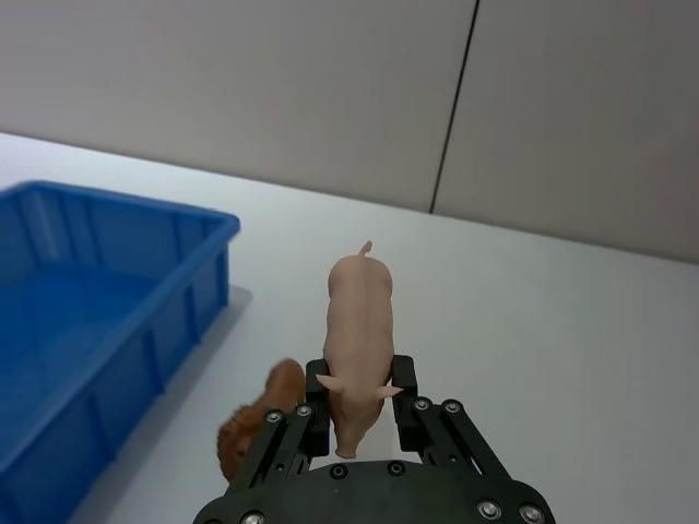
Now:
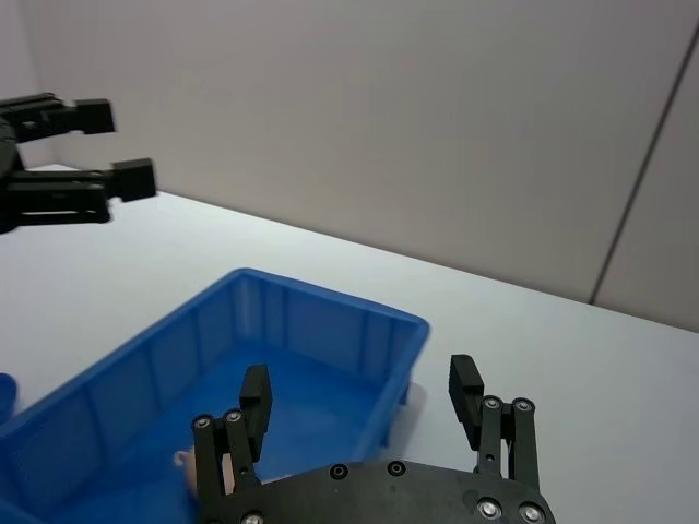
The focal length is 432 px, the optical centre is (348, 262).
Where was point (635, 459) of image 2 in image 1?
[439, 327]
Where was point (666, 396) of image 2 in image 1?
[476, 278]
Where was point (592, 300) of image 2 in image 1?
[431, 209]
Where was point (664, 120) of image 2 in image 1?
[468, 26]
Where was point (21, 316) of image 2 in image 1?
out of view
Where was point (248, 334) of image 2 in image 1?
[56, 257]
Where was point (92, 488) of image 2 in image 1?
out of view
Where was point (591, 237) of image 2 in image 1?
[420, 146]
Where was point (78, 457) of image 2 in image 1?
out of view
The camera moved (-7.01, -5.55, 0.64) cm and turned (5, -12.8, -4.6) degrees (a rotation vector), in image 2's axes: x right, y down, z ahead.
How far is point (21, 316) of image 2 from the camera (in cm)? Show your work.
Same point in image 1: out of view, so can't triangulate
Depth ~ 43.7 cm
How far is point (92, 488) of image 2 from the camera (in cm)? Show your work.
Same point in image 1: out of view, so can't triangulate
Depth ~ 27.3 cm
